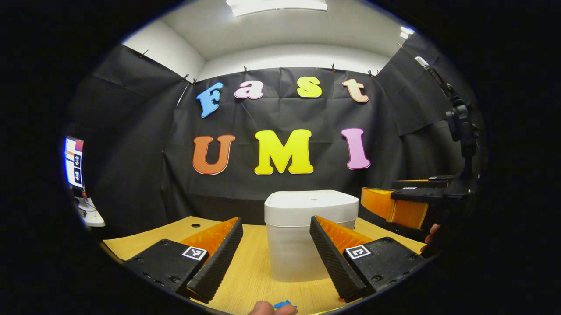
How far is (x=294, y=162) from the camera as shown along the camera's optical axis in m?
0.79

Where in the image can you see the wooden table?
[246,275]

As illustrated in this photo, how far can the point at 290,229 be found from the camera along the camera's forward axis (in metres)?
0.22

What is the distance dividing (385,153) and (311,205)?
0.85 meters

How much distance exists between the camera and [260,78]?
0.93m

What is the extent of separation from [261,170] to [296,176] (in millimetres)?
201

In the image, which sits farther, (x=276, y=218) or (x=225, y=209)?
(x=225, y=209)

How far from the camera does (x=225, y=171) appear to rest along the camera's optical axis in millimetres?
792

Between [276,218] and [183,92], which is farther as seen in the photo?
[183,92]

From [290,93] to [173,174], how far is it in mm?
1027

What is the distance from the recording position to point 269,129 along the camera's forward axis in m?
0.84

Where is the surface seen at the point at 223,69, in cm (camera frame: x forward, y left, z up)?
(97.8, 52.6, 99.2)

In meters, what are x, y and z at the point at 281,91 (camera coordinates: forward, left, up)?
(0.894, -0.021, 0.573)

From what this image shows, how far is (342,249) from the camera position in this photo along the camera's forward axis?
2.99 inches

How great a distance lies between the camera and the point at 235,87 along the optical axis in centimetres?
91.4

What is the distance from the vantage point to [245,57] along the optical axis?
1032mm

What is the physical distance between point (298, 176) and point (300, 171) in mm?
36

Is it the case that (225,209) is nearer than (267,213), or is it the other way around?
(267,213)
